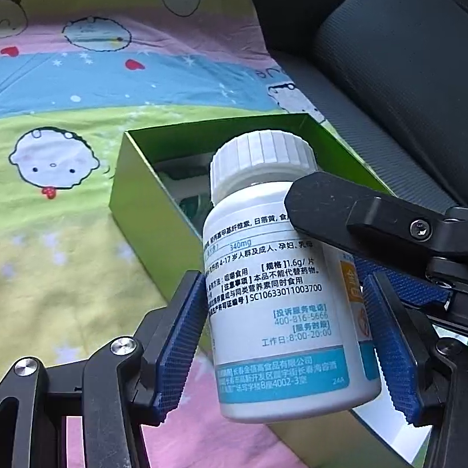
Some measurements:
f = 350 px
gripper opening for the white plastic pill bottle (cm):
4.6
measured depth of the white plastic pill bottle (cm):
9.3
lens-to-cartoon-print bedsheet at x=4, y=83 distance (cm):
26.2
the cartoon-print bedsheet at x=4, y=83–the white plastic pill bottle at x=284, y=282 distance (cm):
35.8
